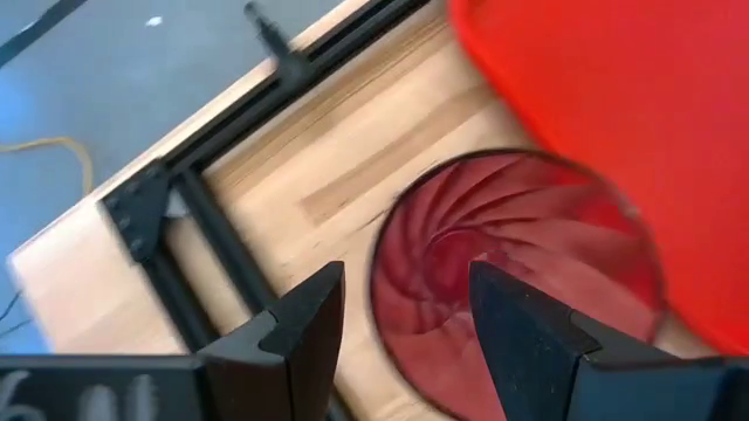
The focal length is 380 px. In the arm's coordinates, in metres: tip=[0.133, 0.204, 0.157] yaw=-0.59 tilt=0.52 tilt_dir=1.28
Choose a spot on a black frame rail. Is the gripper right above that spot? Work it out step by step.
Black frame rail: pixel (136, 204)
Going straight down, the gripper lands at: (431, 274)
Gap right in the picture ≈ -0.225 m
Gap up in the picture ≈ 0.054 m
Picture right, in the arm's axes = (cos(yaw), sin(yaw)) = (cos(-0.59), sin(-0.59)) = (0.831, -0.556)
Picture up, in the arm's axes = (-sin(yaw), cos(yaw)) = (0.556, 0.831)
Move = gap right · picture right + gap up · picture up = -0.225 · (0.831, -0.556) + 0.054 · (0.556, 0.831) = (-0.157, 0.170) m
New position = tip + move = (0.133, 0.204) + (-0.157, 0.170) = (-0.024, 0.374) m
Length of the move = √((-0.157)² + 0.170²) = 0.231 m
Lined up (within 0.02 m)? 0.231 ≥ 0.02, so no
